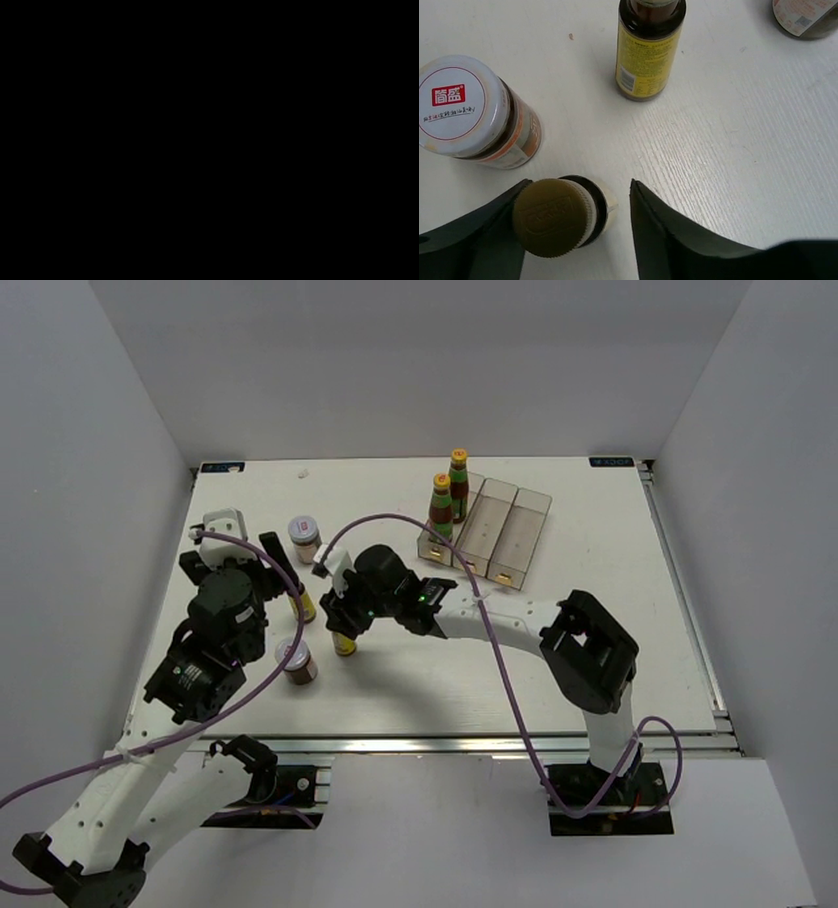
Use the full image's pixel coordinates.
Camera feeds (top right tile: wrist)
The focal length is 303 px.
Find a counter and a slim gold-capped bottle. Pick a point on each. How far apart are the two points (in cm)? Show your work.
Counter: pixel (732, 142), depth ≈ 25.2 cm
Slim gold-capped bottle: pixel (554, 217), depth ≈ 10.6 cm
Difference across the image ≈ 13.4 cm
Depth difference = 25.2 - 10.6 = 14.6 cm
Total distance = sqrt(difference across the image^2 + depth difference^2) = sqrt(13.4^2 + 14.6^2) = 19.8 cm
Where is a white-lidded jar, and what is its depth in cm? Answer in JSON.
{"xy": [471, 111], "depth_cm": 17.5}
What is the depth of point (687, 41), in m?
0.267
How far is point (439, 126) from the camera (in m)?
0.175
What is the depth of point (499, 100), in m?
0.178
